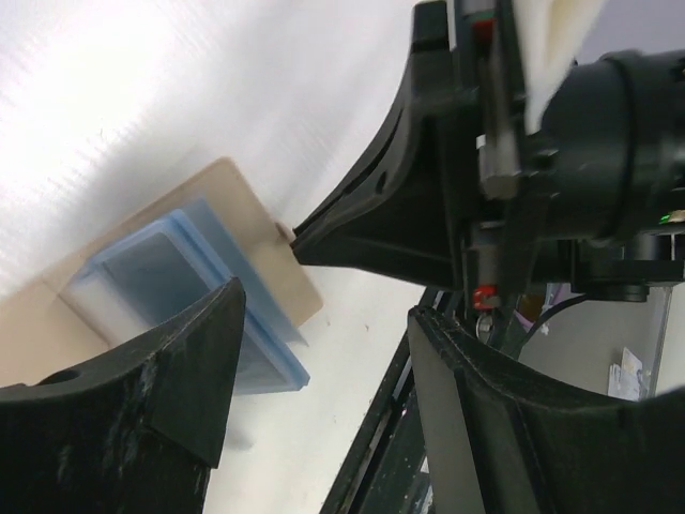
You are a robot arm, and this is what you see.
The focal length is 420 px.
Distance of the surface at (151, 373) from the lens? ~8.4 cm
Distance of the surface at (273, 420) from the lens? ~24.8 cm
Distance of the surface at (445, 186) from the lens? ~12.6 cm
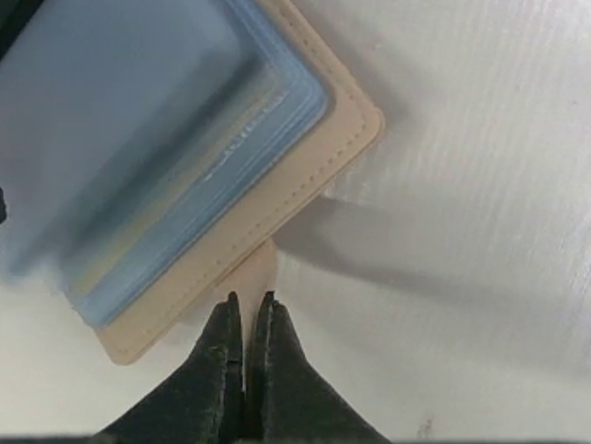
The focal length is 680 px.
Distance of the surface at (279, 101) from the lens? ~15.6 cm
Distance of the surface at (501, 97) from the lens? ~16.1 cm
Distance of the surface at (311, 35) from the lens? ~16.2 cm
